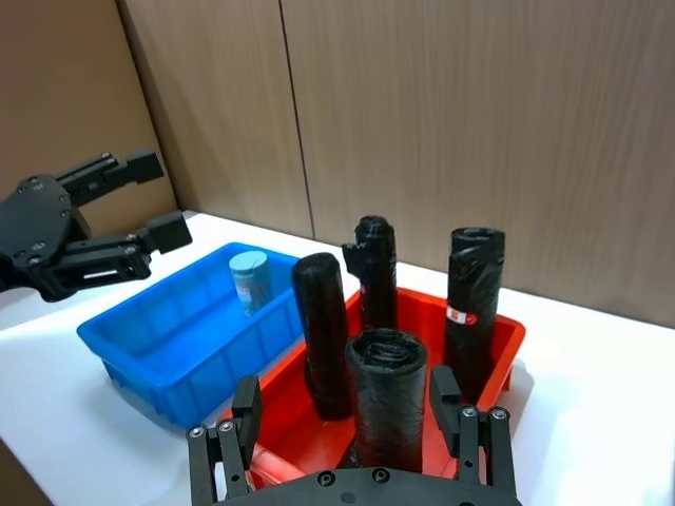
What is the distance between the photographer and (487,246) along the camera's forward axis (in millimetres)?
343

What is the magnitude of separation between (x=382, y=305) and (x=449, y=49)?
30.3 centimetres

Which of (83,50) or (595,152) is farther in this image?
(83,50)

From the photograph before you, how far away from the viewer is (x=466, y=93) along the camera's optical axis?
484 millimetres

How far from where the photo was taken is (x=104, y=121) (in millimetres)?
788

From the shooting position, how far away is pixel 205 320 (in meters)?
0.569

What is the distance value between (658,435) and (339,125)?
511 mm

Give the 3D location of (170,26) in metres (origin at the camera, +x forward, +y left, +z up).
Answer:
(0.722, 0.290, 0.399)

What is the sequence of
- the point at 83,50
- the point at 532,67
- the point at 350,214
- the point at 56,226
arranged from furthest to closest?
the point at 83,50
the point at 350,214
the point at 532,67
the point at 56,226

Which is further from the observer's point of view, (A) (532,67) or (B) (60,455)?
(A) (532,67)

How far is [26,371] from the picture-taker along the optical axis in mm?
514

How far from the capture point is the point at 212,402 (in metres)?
0.419

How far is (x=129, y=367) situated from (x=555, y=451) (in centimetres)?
39.3

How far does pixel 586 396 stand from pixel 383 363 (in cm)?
27.9

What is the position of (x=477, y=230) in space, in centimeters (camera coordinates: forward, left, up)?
(36.5, -12.5, 2.1)

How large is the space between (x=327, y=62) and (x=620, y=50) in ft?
1.134

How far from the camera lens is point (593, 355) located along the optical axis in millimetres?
441

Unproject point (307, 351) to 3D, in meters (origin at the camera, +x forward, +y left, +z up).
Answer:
(0.370, 0.025, -0.087)

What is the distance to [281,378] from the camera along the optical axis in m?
0.371

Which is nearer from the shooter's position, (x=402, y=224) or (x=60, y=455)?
(x=60, y=455)

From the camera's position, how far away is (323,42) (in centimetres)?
56.7

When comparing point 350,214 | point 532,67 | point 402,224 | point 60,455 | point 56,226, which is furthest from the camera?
point 350,214

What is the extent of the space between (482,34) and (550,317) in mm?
338
